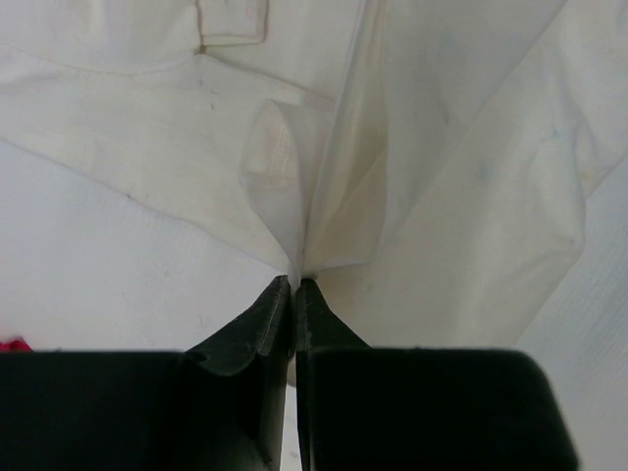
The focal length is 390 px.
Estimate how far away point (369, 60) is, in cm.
20.1
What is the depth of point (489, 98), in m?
0.200
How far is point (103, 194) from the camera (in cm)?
24.7
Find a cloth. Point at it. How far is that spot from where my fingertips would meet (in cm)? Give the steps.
Where the fingertips would meet: pixel (295, 285), depth ≈ 14.9 cm
Cloth: pixel (230, 24), depth ≈ 20.7 cm
Ahead = object depth − fingertip depth = 20.7 − 14.9 = 5.8 cm
Right of the fingertips ≈ -3.8 cm
Down from the fingertips ≈ -13.6 cm
Total distance = √(ahead² + right² + down²) = √(5.8² + (-3.8)² + (-13.6)²) = 15.3 cm
